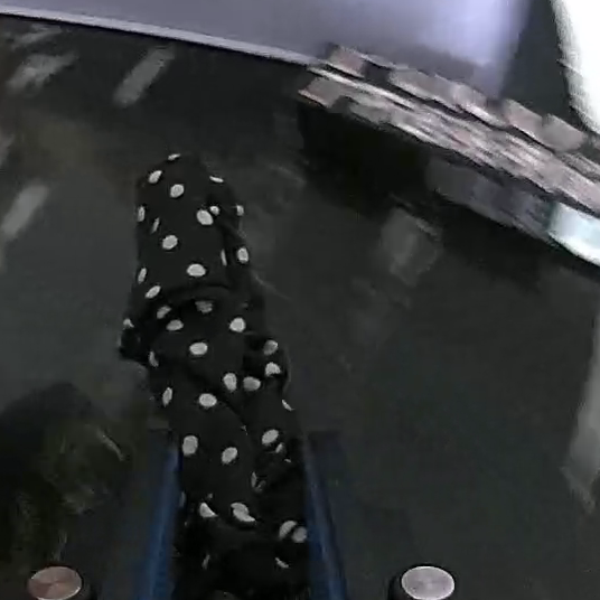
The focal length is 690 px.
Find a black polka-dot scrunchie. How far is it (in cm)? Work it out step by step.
Location: (196, 330)
Opposite edges: (159, 414), (286, 377)
Apparent size = √((286 − 159)² + (414 − 377)²) = 132 px
Real size ≈ 2.4 cm
Distance = focal length × real size / apparent size = 690 × 2.4 / 132 = 12.5 cm
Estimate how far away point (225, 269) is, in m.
0.132
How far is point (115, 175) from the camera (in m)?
0.187
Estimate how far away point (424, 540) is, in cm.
12.0
